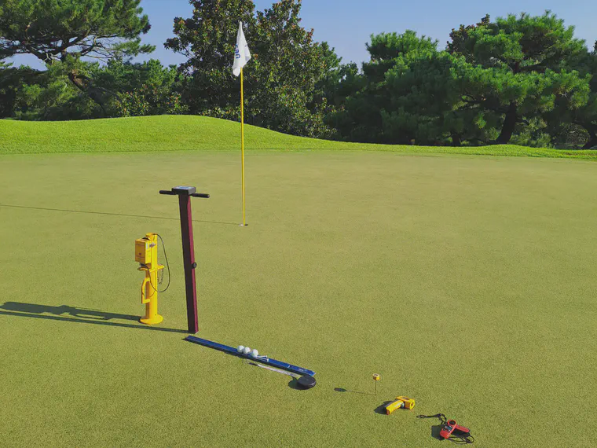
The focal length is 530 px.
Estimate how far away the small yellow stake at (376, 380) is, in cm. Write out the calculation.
Edges: (374, 373), (376, 394)
Physical size ≈ 13.4 cm
Size in the image = √((376 - 374)² + (394 - 373)²) = 21 px
Distance = focal length · physical size / size in the image = 530 · 13.4 / 21 = 338.2 cm
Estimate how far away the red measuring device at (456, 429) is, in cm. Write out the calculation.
Edges: (439, 433), (470, 430)
Physical size ≈ 16.8 cm
Size in the image = √((470 - 439)² + (433 - 430)²) = 31 px
Distance = focal length · physical size / size in the image = 530 · 16.8 / 31 = 287.2 cm
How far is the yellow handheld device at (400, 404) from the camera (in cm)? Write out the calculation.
Edges: (384, 407), (415, 401)
Physical size ≈ 18.2 cm
Size in the image = √((415 - 384)² + (407 - 401)²) = 32 px
Distance = focal length · physical size / size in the image = 530 · 18.2 / 32 = 301.4 cm
